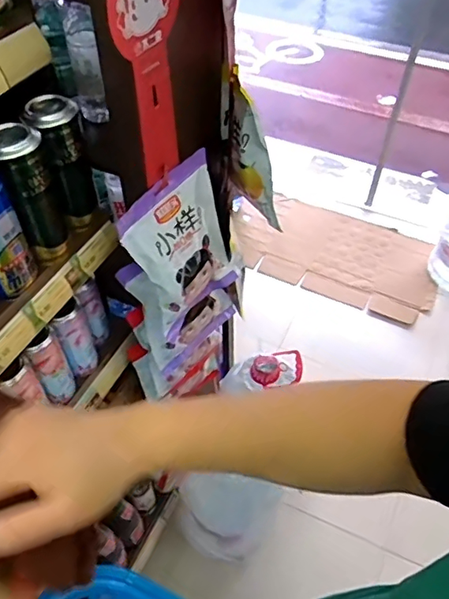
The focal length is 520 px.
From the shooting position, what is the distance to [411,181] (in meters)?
2.39

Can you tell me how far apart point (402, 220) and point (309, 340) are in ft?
2.59

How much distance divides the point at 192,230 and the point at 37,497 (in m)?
0.47

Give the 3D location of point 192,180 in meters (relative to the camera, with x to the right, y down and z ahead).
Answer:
(-0.043, -0.161, 0.699)

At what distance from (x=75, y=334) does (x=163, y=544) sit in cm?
97.2

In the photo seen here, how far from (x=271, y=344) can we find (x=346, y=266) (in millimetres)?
511

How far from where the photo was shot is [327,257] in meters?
2.12

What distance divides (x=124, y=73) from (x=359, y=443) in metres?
0.43

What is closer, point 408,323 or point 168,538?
point 168,538

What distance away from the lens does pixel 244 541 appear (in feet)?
4.40

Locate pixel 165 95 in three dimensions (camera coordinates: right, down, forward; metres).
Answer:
(-0.069, -0.238, 0.605)

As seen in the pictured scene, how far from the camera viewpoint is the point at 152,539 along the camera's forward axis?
145.6 centimetres

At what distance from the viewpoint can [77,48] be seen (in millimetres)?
695

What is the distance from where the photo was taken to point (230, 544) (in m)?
1.33

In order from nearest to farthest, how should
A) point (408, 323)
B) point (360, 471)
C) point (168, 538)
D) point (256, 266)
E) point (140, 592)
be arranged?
point (360, 471) < point (140, 592) < point (168, 538) < point (408, 323) < point (256, 266)

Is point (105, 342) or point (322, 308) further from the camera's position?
point (322, 308)

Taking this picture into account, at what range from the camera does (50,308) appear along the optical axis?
2.112 ft

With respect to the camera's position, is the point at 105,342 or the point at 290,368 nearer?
the point at 105,342

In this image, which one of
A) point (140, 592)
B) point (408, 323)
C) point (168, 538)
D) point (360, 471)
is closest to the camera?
point (360, 471)

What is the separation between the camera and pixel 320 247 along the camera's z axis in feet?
7.04

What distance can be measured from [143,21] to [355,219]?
6.073ft

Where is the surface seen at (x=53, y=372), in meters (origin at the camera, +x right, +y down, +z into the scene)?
(-0.248, 0.106, 0.750)

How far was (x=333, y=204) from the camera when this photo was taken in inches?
90.31
